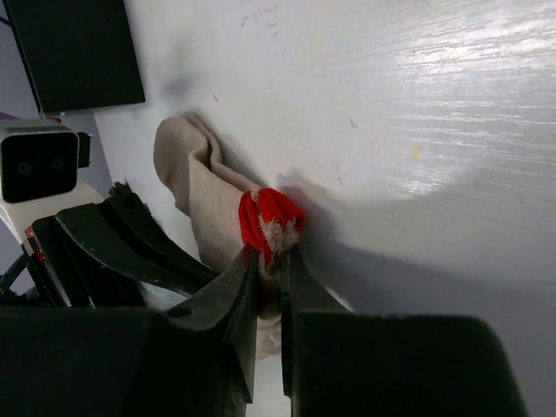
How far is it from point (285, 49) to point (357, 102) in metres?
0.040

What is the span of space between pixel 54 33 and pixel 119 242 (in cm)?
17.4

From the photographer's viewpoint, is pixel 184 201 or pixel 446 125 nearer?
pixel 446 125

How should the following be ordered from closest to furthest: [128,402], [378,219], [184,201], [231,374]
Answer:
[128,402]
[231,374]
[378,219]
[184,201]

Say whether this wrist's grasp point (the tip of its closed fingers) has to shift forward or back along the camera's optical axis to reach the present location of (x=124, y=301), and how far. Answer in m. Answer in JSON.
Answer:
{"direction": "forward", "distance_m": 0.042}

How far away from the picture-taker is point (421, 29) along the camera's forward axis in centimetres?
8.2

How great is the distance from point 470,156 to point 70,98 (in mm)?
283

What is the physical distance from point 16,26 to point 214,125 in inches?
6.76

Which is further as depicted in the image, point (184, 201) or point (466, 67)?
point (184, 201)

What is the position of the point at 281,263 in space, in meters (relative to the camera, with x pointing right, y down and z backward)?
(-0.001, 0.020, -0.119)

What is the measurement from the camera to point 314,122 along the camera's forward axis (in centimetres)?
12.3

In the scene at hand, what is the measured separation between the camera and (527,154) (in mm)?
71

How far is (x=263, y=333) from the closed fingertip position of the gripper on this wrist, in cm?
3.8

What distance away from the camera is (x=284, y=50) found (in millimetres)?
125

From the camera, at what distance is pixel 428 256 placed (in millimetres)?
98

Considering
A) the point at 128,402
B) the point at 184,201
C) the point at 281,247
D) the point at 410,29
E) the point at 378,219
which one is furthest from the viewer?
the point at 184,201

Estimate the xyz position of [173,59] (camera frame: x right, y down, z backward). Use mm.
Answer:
(-71, -94, -217)

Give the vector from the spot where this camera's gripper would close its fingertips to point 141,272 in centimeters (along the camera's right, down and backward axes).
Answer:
(-6.9, 1.5, -2.6)

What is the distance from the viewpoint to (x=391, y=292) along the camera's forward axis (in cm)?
11.3

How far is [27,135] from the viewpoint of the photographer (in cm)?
18.5

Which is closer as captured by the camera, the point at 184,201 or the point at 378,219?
the point at 378,219

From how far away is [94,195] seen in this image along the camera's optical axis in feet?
0.759

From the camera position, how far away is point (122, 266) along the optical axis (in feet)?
0.576

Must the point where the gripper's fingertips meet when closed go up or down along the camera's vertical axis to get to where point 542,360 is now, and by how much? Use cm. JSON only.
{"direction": "down", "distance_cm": 1.8}

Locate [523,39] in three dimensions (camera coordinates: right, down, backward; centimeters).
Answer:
(4.7, -3.3, -6.6)
